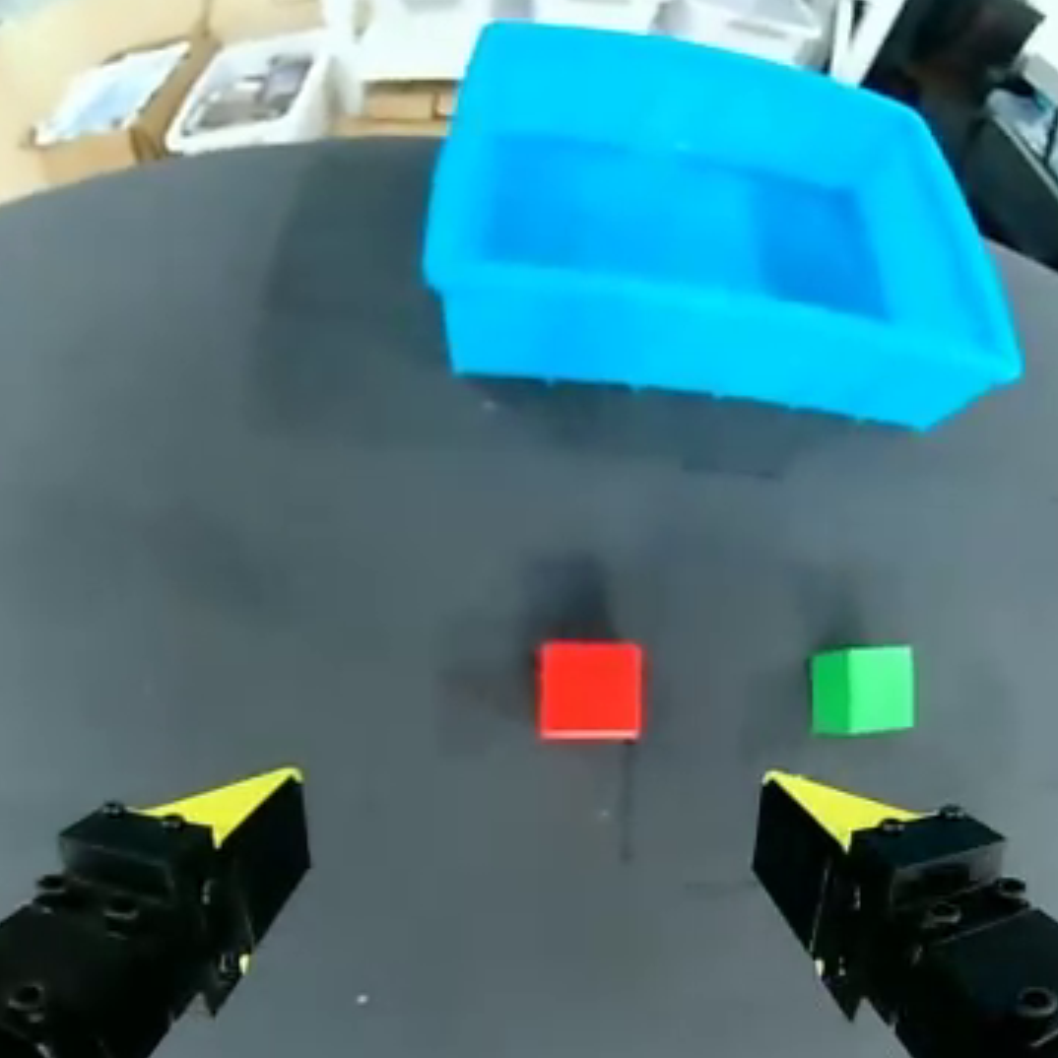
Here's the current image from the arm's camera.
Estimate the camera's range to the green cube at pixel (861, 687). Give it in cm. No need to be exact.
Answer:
19 cm
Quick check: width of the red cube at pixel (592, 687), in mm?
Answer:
34 mm
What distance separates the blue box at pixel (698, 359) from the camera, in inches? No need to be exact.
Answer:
9 in
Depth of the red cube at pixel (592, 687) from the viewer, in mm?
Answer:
188 mm
